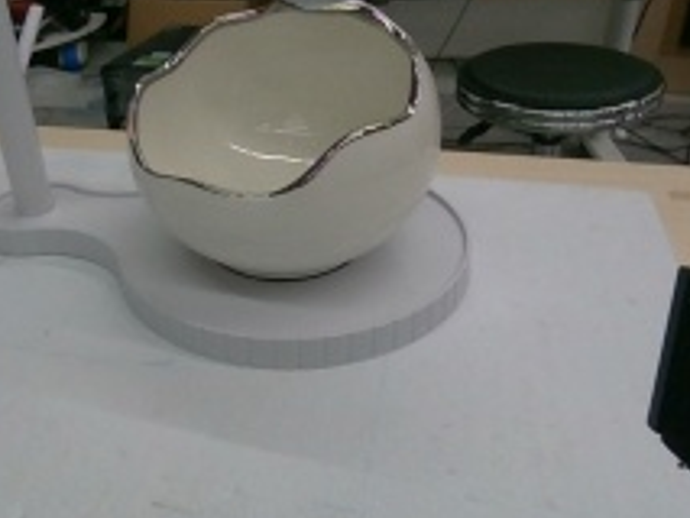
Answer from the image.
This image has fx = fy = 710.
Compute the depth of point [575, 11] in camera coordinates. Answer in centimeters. 238.2 centimeters
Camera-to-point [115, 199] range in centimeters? 37.1 centimeters
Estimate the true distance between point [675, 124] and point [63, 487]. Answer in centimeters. 231.1 centimeters
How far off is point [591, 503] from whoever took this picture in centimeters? 23.6 centimeters
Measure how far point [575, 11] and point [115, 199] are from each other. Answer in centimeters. 230.9 centimeters
